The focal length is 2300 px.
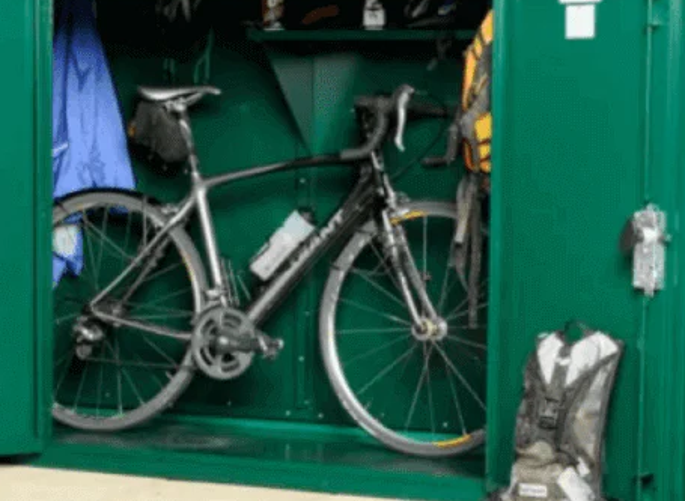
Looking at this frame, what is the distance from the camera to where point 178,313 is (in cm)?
878

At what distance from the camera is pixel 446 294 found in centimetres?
840

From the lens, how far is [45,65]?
314 inches

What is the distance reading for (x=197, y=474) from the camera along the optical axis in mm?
7831

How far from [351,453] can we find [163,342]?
1110 mm

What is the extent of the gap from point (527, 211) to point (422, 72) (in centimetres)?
134

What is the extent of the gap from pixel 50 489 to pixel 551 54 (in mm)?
2206

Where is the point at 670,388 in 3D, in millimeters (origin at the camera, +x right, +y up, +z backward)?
(982, -414, -6929)

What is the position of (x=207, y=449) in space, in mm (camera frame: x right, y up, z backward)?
(-482, -707, -8174)

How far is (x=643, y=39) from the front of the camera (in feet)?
22.8

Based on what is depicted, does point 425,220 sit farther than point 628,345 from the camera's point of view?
Yes

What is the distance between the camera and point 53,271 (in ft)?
27.6

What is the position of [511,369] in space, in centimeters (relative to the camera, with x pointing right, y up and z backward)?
(53, -38, -729)

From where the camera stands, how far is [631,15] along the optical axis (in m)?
6.96

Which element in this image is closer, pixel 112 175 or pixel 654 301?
pixel 654 301

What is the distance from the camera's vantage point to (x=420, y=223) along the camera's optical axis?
8.41 m

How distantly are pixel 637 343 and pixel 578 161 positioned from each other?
1.94 feet

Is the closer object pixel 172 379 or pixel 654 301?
pixel 654 301

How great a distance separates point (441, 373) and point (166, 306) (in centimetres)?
113

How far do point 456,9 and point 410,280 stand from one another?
99 centimetres

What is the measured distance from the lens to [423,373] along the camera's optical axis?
333 inches
